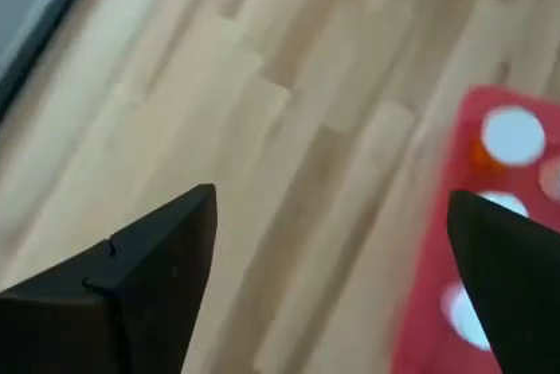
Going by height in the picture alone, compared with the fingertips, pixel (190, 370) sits lower.
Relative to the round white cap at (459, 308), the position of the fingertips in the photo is higher.
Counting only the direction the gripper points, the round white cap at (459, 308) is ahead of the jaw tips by 20.2 cm.
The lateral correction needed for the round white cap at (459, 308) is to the right.
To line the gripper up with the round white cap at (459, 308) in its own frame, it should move 12.6 cm to the right and 21.0 cm down.
